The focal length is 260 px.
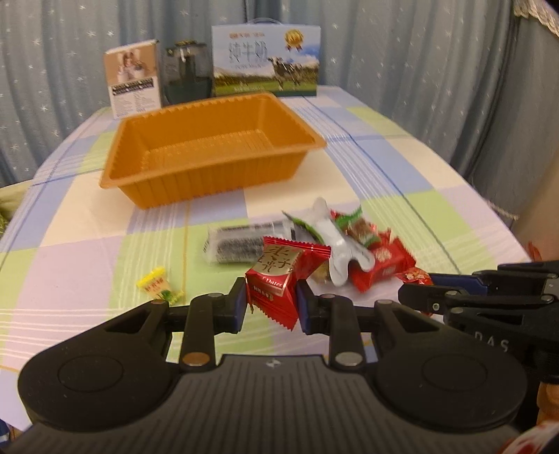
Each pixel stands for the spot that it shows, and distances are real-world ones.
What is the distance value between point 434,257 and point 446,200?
13.2 cm

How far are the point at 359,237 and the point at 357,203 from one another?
0.090m

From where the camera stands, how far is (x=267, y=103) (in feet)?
1.387

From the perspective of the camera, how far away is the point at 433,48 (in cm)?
76.2

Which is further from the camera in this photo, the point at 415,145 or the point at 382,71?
the point at 382,71

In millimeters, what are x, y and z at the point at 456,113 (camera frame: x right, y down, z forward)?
(835, -489, 894)

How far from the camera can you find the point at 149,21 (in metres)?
0.554

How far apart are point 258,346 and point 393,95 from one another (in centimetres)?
111.7

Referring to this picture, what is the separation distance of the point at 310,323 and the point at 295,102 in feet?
1.979

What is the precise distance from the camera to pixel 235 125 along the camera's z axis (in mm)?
436

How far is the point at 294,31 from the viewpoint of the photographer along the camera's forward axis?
0.516m

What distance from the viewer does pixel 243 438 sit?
1.41 inches

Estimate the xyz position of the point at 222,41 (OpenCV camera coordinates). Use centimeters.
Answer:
(-11.8, -42.2, 49.8)

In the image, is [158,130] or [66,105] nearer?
[158,130]

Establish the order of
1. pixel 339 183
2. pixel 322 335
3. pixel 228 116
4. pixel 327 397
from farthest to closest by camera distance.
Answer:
1. pixel 228 116
2. pixel 339 183
3. pixel 322 335
4. pixel 327 397

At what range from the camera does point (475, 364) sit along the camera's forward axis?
45 millimetres

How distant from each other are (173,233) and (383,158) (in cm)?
35.1

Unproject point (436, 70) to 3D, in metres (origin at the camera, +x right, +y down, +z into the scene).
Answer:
(0.711, -0.653, 0.826)

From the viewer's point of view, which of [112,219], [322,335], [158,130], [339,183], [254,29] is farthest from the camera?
[254,29]

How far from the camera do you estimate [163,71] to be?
20.90 inches

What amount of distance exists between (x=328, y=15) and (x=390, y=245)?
0.804 metres

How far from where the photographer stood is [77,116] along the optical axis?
68.7 cm

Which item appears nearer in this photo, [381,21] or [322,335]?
[322,335]
